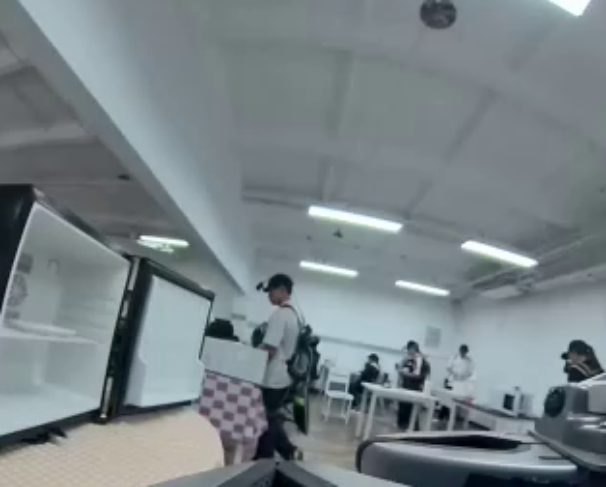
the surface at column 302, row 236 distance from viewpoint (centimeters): 566.9
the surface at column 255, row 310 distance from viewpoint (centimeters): 541.9
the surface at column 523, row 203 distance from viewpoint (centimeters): 400.3
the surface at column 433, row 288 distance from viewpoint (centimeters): 573.3
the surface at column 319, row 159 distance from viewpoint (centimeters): 406.3
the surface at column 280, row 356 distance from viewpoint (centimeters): 194.1
